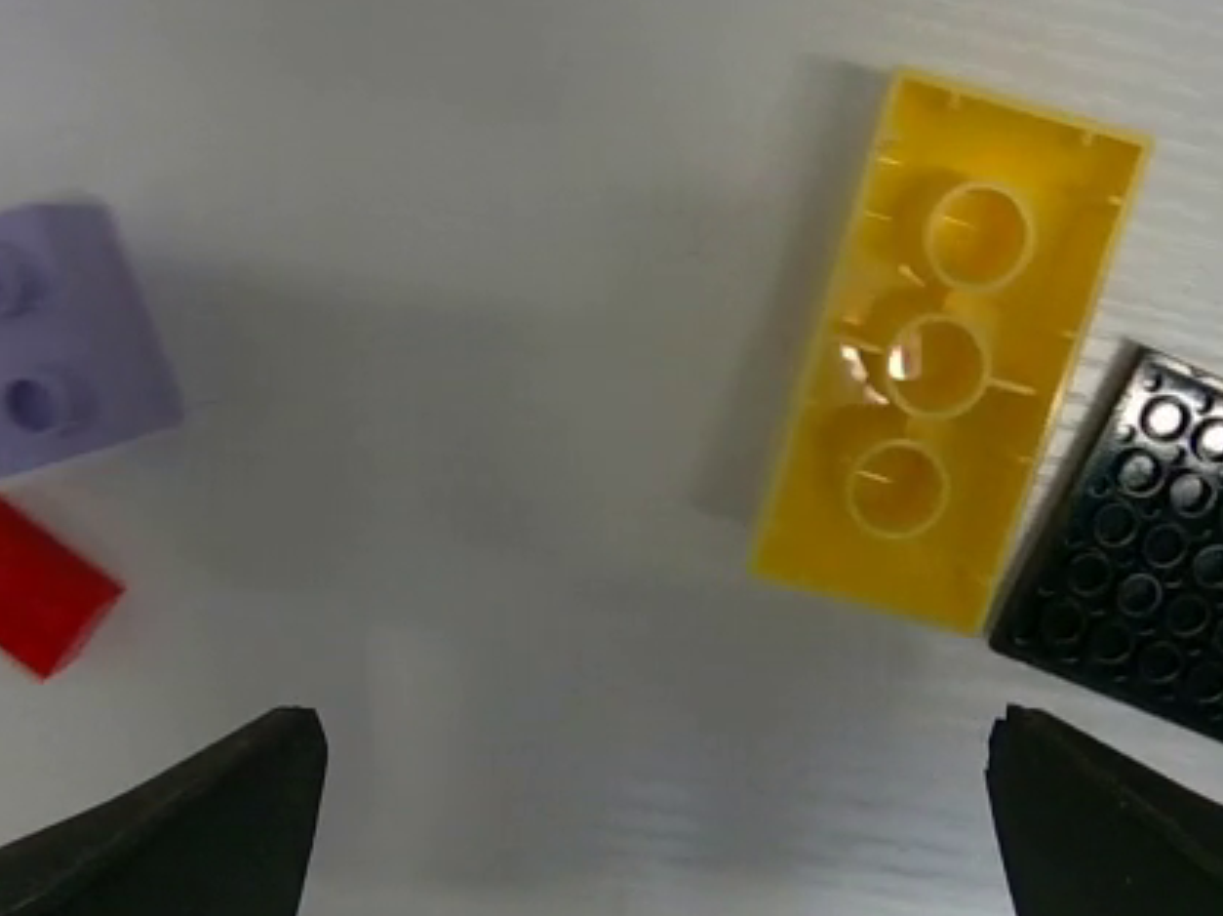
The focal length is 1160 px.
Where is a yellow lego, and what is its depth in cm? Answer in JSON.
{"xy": [993, 200], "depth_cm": 13.5}
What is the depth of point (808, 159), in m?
0.153
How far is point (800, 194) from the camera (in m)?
0.154
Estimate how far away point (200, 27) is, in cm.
15.0
